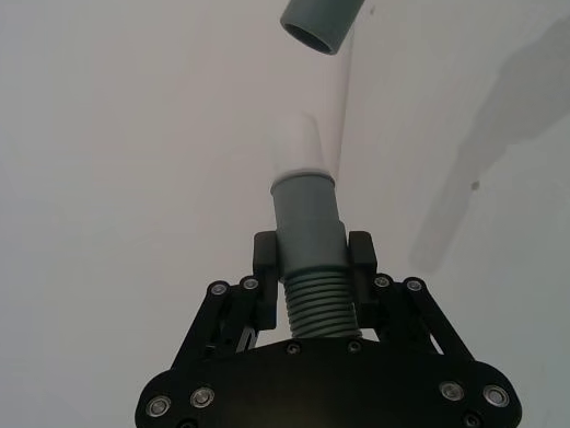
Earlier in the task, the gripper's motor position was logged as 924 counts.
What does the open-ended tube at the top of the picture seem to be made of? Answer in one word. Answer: Plastic
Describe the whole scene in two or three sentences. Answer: A black two-fingered gripper holds a grey-green cylindrical fitting with a ribbed lower section and a whitish tip. Another grey-green tube with an open end enters from the top of the view. The background is a plain pale surface with a shadow on the right.
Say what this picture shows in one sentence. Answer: The picture shows a black robotic gripper holding a ribbed grey-green fitting below the open end of another tube, against a pale background.
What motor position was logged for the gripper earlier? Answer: The gripper's motor position was logged as 924 counts.
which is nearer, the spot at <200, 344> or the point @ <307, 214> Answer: The spot at <200, 344> is closer to the camera.
